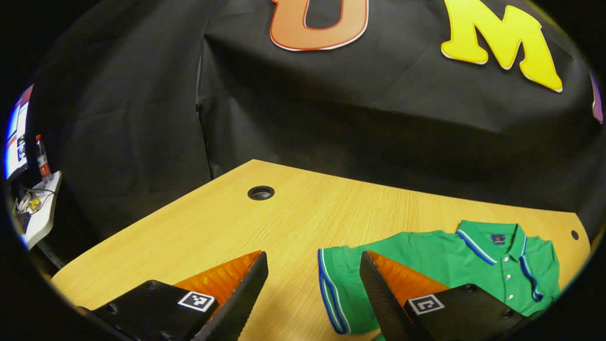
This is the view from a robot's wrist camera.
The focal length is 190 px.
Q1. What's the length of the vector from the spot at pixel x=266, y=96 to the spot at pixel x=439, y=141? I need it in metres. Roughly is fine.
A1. 0.44 metres

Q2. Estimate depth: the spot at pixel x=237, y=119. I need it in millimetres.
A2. 538 millimetres

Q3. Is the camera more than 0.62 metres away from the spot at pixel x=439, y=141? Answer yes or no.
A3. no

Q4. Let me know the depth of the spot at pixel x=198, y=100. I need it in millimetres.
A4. 518 millimetres

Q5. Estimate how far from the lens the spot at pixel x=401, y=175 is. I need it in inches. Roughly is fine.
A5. 15 inches

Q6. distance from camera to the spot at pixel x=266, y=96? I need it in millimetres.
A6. 455 millimetres

